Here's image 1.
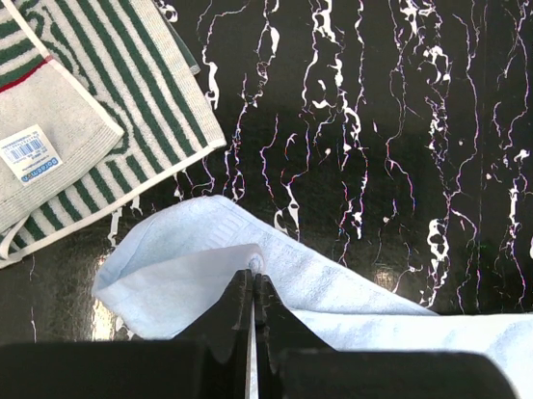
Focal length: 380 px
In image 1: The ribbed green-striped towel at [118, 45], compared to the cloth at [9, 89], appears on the right side in the image.
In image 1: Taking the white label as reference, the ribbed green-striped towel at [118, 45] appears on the right side in the photo.
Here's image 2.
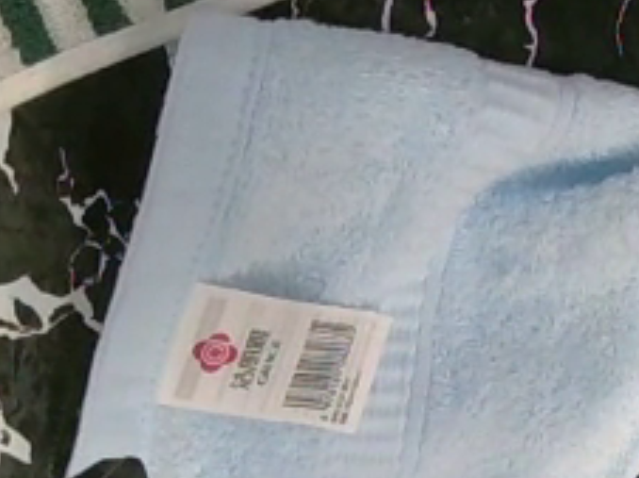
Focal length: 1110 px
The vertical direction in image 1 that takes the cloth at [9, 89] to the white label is down.
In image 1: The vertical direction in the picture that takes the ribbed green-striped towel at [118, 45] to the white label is down.
